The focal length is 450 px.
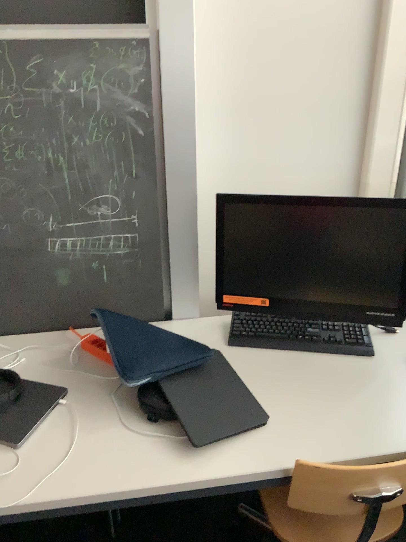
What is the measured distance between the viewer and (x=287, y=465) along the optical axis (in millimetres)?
1023

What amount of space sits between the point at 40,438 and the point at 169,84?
3.33 ft

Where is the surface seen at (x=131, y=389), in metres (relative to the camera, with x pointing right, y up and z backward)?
(-0.20, -0.34, -1.24)

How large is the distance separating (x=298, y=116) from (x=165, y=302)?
2.72 ft

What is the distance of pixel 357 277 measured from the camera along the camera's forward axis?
4.50 feet

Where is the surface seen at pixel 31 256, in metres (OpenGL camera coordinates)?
(-0.55, 0.03, -1.47)

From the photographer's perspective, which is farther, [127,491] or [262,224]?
[262,224]

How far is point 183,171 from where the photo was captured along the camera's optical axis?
1.43m

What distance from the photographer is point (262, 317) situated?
59.7 inches

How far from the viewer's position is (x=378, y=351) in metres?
1.40

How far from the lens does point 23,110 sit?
1295 mm

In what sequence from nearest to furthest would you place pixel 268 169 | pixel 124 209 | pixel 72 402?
pixel 72 402, pixel 124 209, pixel 268 169

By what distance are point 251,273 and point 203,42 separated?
0.78m

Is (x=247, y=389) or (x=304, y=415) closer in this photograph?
(x=304, y=415)

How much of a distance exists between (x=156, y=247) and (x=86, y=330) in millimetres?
369

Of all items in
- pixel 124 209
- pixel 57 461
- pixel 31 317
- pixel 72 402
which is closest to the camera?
pixel 57 461

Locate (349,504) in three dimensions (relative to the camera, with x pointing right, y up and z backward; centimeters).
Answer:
(33, -54, -103)

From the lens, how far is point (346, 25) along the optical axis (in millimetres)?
1551

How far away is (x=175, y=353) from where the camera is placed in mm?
1218

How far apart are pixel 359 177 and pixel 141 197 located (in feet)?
2.85

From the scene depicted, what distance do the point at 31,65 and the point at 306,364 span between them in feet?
3.83

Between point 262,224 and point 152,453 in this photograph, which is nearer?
point 152,453

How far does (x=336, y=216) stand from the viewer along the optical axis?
133cm
